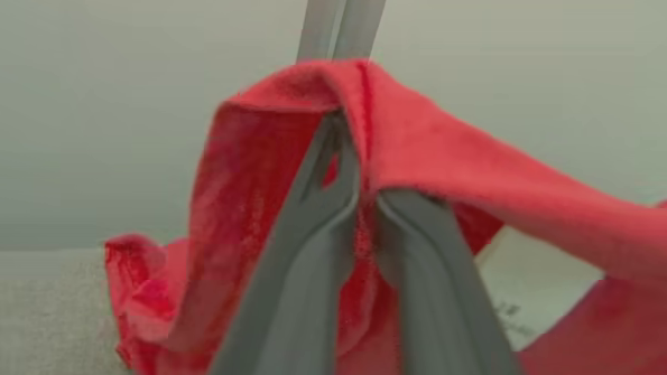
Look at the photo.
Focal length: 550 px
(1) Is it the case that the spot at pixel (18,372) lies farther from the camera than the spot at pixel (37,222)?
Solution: no
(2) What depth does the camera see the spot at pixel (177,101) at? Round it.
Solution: about 52cm
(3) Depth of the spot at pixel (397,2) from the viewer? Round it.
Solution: about 51cm
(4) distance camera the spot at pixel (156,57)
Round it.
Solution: about 49cm
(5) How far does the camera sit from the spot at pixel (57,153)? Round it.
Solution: about 53cm
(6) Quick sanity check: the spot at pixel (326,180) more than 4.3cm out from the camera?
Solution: yes
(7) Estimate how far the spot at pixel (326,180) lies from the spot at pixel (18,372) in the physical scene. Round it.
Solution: about 22cm
